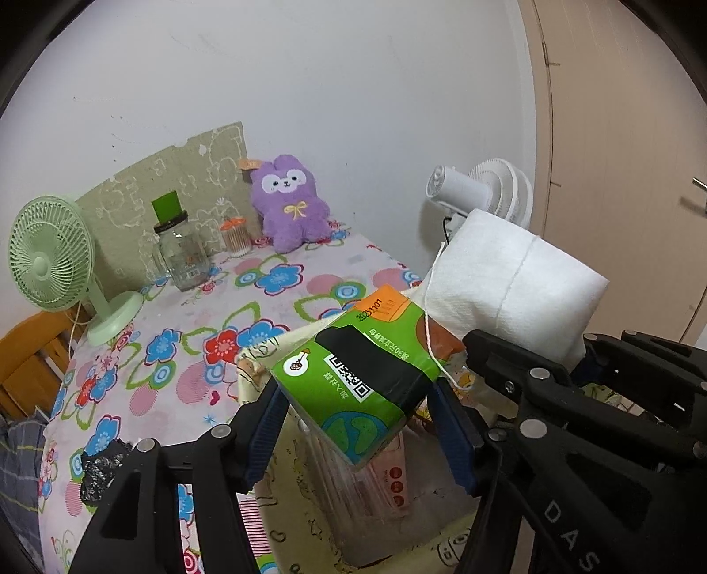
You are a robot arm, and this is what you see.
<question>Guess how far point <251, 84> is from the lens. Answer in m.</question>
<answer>Looks like 0.404 m.</answer>
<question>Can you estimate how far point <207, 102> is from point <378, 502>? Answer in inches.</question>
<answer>Approximately 27.3 in.</answer>
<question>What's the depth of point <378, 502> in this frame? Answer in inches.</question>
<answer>Estimated at 5.8 in.</answer>
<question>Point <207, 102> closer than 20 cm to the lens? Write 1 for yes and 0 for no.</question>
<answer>0</answer>
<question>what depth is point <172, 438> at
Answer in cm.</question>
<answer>That's 21.3 cm.</answer>
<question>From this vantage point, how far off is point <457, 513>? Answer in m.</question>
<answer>Around 0.139 m.</answer>
